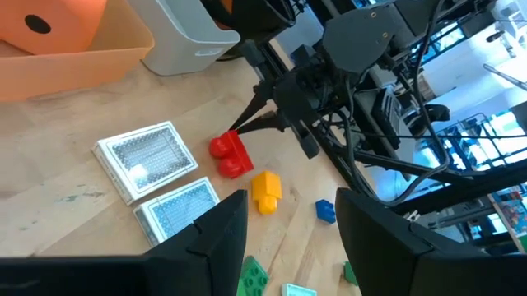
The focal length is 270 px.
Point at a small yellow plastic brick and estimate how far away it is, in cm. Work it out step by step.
Pixel: (266, 182)
Endpoints: (252, 186), (280, 184)
Size in pixels = √((280 - 252)² + (186 - 184)²) = 28 px
Real size ≈ 4.2 cm
Depth = focal length · real size / size in pixels = 270 · 4.2 / 28 = 40.5 cm
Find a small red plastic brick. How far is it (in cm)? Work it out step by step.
Pixel: (227, 150)
Endpoints: (220, 137), (240, 175)
Size in pixels = √((240 - 220)² + (175 - 137)²) = 43 px
Real size ≈ 5.9 cm
Depth = focal length · real size / size in pixels = 270 · 5.9 / 43 = 37.0 cm
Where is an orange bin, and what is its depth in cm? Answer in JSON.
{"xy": [43, 74], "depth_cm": 21.5}
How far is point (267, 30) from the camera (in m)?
0.457
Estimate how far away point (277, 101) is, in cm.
32.2
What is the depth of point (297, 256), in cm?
40.7
